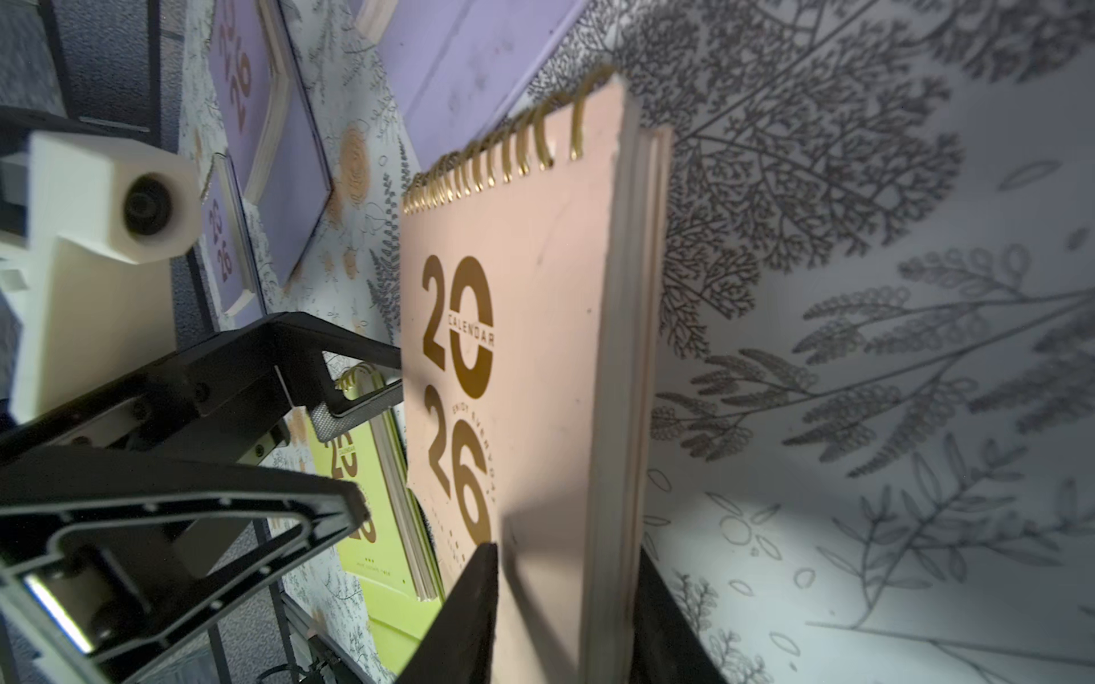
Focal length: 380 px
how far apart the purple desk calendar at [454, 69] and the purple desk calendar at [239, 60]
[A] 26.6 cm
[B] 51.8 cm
A
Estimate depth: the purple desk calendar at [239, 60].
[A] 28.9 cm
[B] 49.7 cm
A
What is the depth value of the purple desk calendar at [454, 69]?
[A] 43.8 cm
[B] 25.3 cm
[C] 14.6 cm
C
